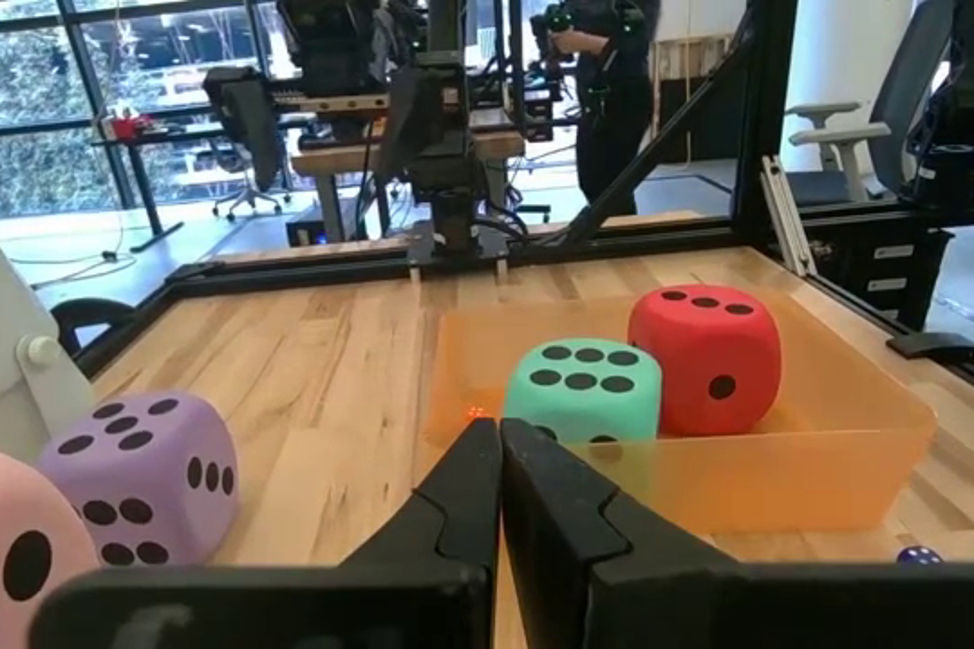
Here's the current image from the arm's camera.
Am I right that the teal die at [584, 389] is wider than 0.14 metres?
No.
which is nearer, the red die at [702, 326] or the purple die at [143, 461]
The purple die, I think.
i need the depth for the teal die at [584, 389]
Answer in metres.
0.307 metres or so.
